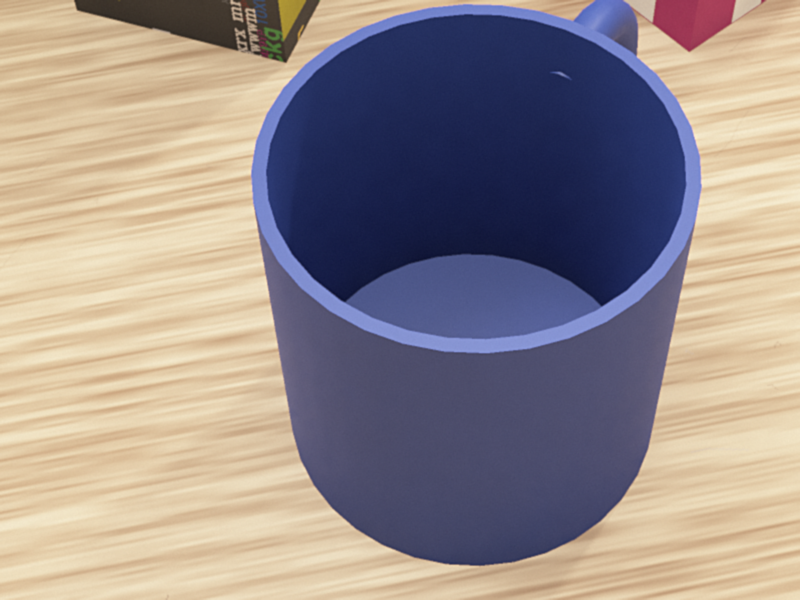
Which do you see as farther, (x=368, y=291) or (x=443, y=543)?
(x=368, y=291)

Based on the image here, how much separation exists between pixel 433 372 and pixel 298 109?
0.228ft

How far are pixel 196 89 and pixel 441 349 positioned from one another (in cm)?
18.7

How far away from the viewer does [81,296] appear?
15.90 inches

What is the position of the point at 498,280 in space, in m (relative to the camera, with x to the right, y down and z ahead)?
(0.025, -0.005, 0.398)

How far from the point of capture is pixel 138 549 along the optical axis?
362 mm

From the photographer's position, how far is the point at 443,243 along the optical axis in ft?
1.306

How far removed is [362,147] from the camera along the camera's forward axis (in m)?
0.355

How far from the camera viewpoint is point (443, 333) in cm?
38.9

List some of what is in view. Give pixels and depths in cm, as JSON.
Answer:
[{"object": "mug", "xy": [476, 237], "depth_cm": 39.7}]

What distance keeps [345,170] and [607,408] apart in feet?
0.281

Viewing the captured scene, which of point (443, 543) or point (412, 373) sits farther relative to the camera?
point (443, 543)

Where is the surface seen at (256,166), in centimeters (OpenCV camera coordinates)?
(-2.9, -2.7, 30.9)

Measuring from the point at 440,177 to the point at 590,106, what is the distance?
4.9cm

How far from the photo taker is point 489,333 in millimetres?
389

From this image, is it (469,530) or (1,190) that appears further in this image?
(1,190)

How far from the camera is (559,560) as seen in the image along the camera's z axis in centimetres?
35.7

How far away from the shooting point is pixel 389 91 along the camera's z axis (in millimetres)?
346
